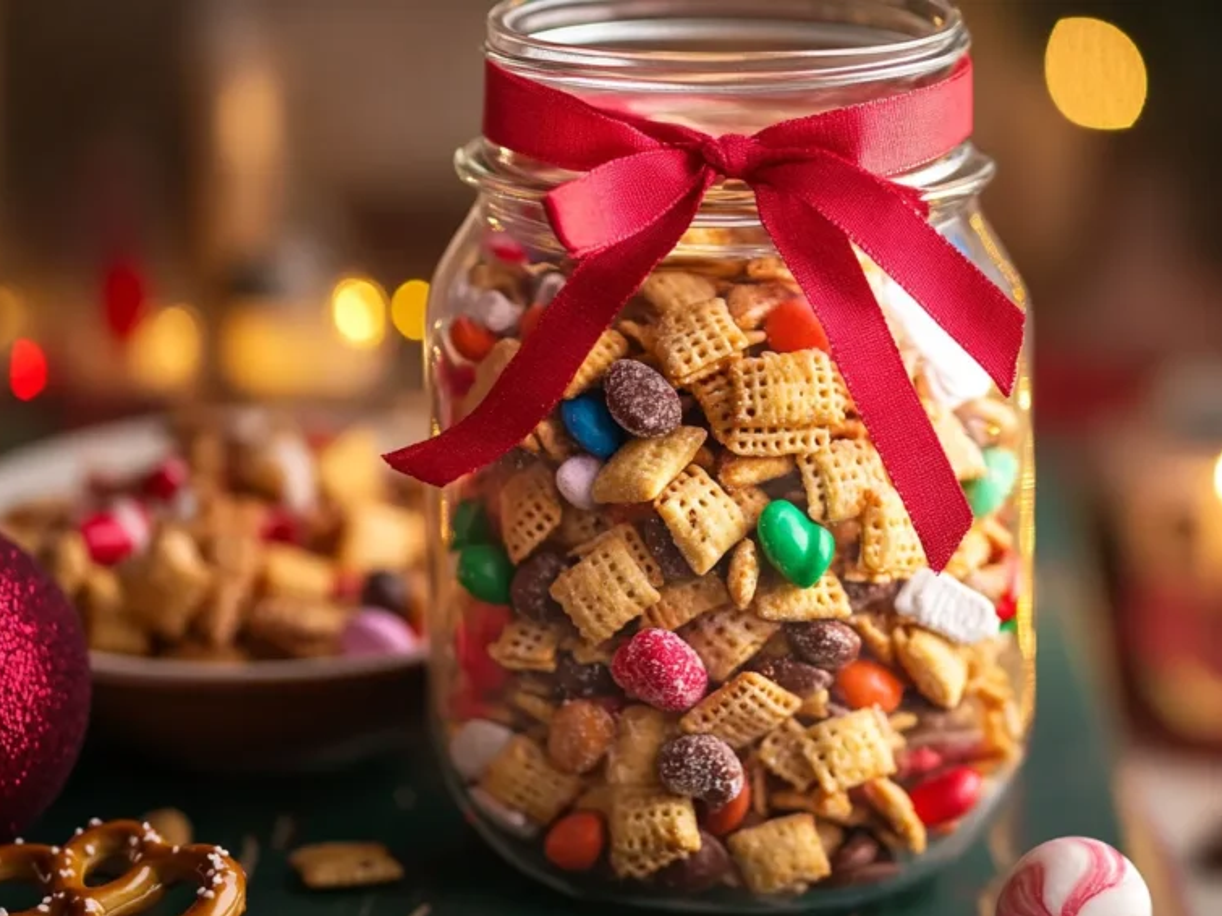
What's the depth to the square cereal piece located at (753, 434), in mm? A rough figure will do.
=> 418 millimetres.
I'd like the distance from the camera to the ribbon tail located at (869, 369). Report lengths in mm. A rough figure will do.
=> 419 millimetres.
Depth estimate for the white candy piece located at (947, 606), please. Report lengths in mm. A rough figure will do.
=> 433 millimetres.
